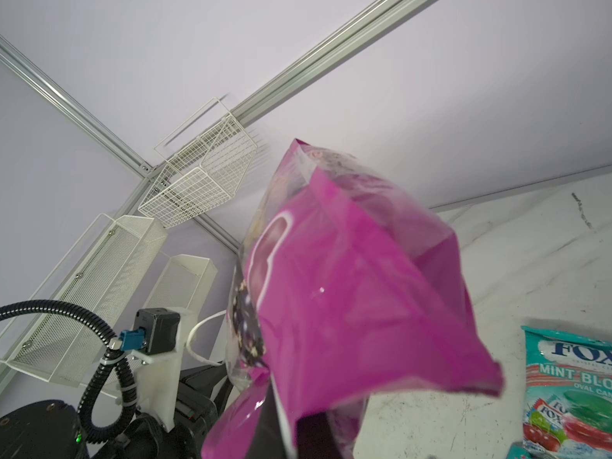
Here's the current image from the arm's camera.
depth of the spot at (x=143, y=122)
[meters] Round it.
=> 0.61
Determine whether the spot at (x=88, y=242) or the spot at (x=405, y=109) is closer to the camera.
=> spot at (x=405, y=109)
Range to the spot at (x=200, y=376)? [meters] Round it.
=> 0.27
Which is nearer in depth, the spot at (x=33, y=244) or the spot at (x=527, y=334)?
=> spot at (x=527, y=334)
